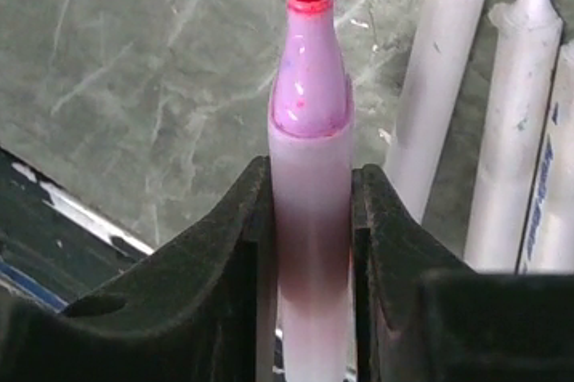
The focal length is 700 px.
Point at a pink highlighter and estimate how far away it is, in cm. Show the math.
Pixel: (310, 122)
Edges: (273, 181), (350, 181)
Span in pixels = 350 - 273 = 77 px
True span ≈ 1.3 cm
Depth = focal length * true span / span in pixels = 700 * 1.3 / 77 = 11.8 cm
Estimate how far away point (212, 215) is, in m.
0.11
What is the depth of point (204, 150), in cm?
21.1
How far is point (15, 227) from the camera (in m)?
0.28
